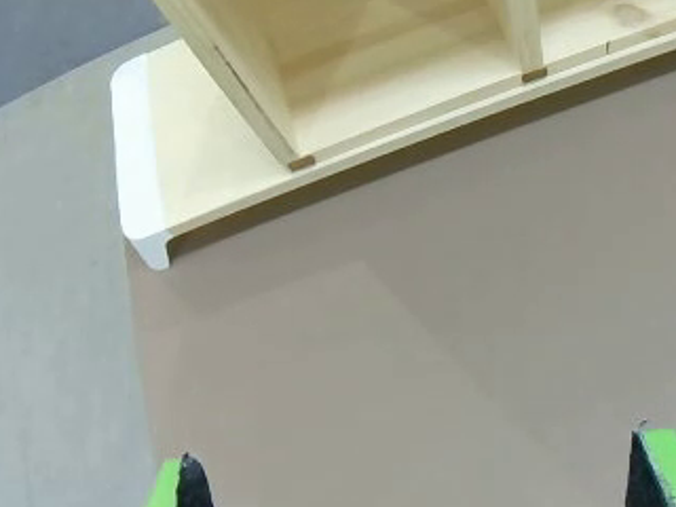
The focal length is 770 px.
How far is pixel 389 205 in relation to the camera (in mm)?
622

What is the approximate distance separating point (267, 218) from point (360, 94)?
0.453ft

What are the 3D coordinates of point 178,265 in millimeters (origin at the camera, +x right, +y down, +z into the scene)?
(-142, 10, 670)

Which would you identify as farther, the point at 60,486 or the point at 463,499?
the point at 60,486

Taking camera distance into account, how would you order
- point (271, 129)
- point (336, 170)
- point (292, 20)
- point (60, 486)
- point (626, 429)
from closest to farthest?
point (626, 429) → point (271, 129) → point (336, 170) → point (292, 20) → point (60, 486)

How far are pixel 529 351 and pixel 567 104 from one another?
212 mm

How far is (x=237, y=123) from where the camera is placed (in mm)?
638

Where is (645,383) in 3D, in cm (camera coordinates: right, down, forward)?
(21.5, 9.4, 50.6)

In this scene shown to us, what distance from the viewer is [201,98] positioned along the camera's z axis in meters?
0.66

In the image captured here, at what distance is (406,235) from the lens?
60.8cm

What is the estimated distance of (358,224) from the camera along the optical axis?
2.051ft

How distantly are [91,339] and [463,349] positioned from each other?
49.40 inches

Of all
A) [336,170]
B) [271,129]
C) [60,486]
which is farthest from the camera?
[60,486]

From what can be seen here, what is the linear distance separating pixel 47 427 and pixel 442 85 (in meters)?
1.35

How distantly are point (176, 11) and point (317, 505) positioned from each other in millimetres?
358

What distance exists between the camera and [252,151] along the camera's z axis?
62.1 cm

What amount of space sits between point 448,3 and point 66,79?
1618 millimetres

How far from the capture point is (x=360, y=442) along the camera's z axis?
0.56 meters

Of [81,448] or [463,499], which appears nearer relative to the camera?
[463,499]

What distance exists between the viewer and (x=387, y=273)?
0.60 m

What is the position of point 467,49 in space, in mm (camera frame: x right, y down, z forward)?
(98, -159, 575)

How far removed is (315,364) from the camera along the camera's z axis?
0.59 meters

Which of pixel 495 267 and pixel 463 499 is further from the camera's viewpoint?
pixel 495 267
